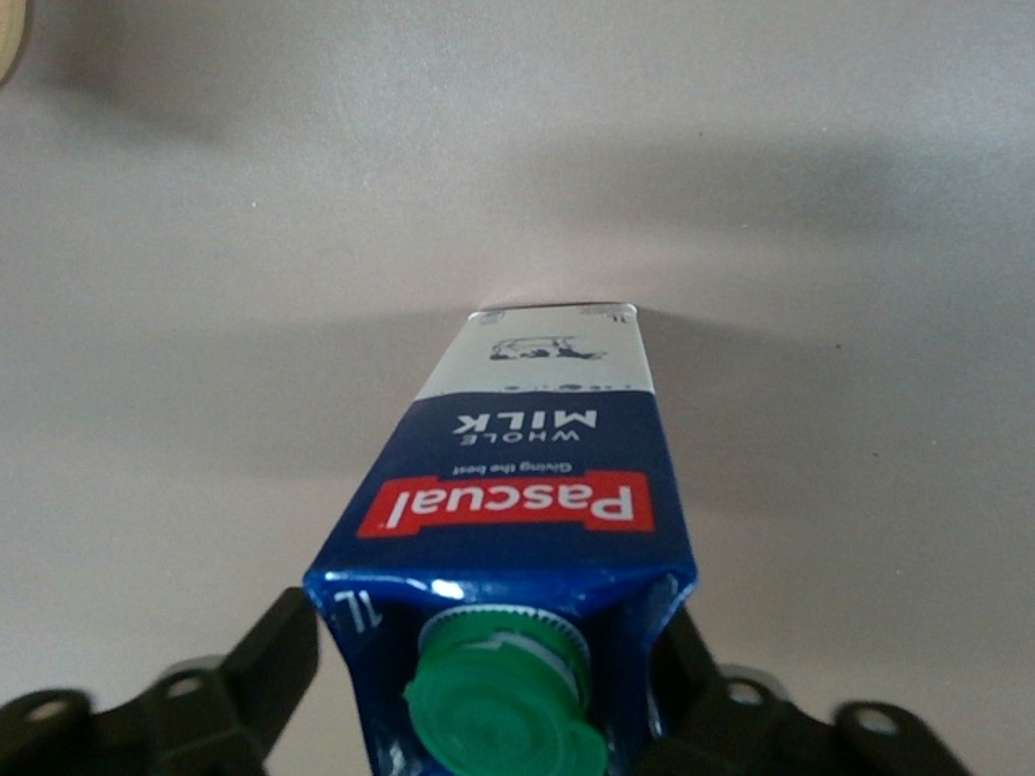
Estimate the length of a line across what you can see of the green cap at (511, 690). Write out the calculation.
Actual span ≈ 3.1 cm
Endpoints: (406, 690), (589, 690)
Span in the image = 589 - 406 = 183 px
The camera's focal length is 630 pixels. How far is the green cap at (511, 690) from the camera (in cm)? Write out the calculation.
Depth = focal length × actual span / span in the image = 630 × 3.1 / 183 = 10.7 cm
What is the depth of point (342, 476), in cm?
32.5
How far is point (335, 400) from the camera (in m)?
0.309
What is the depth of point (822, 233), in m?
0.260
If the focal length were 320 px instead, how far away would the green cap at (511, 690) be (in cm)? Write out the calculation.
Depth = focal length × actual span / span in the image = 320 × 3.1 / 183 = 5.4 cm
